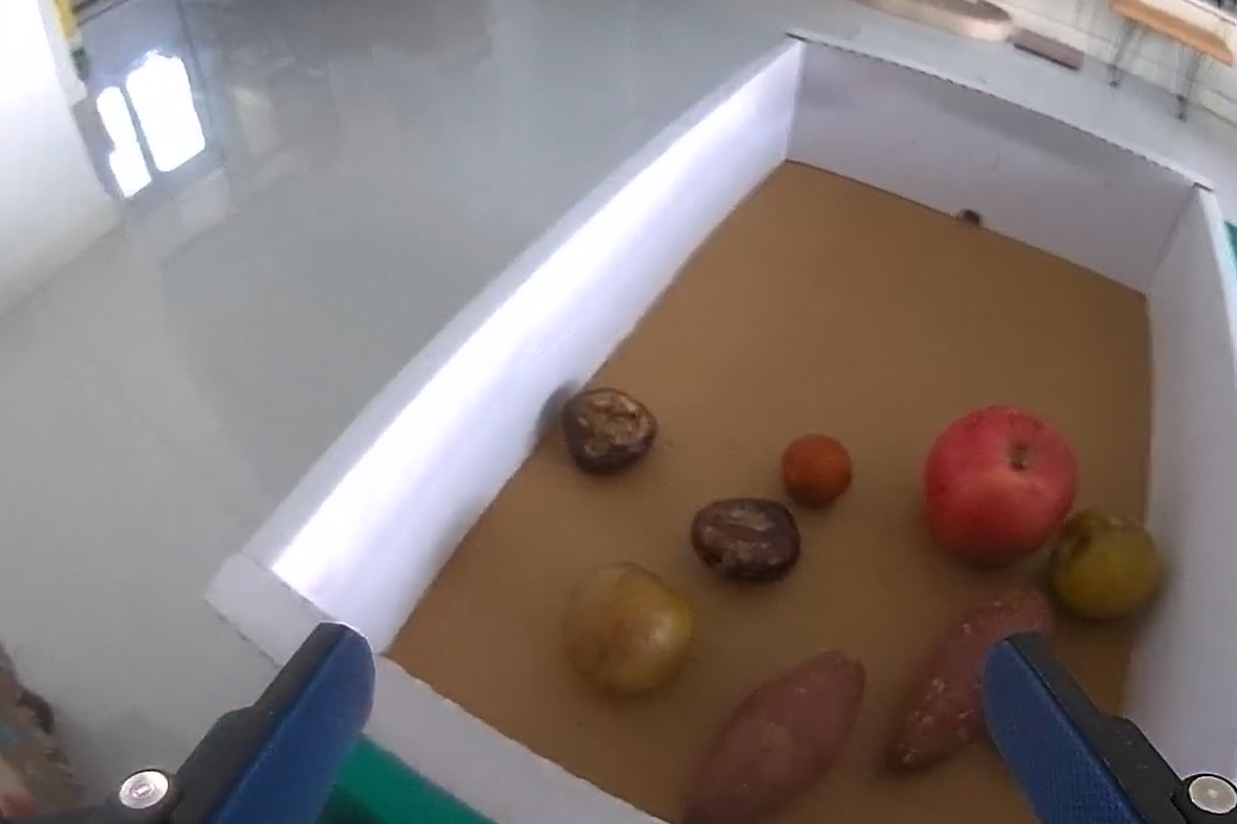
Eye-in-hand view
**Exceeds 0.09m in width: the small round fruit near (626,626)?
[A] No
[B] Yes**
A

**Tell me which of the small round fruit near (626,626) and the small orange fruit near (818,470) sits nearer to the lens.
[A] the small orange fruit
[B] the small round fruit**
B

